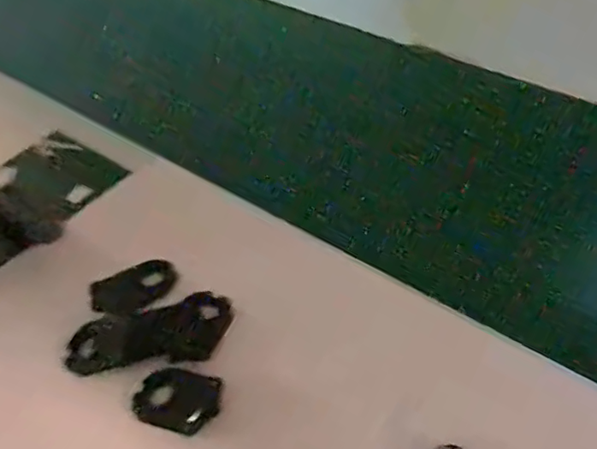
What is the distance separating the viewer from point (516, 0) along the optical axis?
685 millimetres

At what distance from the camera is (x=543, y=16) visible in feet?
2.21

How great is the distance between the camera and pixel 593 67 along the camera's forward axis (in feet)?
2.15

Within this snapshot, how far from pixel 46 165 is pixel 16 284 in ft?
0.49

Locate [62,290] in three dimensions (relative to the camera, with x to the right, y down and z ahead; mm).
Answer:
(-289, 92, 779)

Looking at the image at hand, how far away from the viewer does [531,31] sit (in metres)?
0.69

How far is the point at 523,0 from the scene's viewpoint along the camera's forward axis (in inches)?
26.80

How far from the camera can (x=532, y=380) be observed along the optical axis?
547 millimetres

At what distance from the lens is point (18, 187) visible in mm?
715

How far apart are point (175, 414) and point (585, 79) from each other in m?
0.61

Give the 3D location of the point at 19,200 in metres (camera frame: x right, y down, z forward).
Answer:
(-0.305, -0.020, 0.720)

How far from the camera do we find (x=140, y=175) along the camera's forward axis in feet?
2.56

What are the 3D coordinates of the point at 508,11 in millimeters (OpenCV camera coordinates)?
(273, -270, 694)

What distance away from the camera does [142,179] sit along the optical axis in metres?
0.79
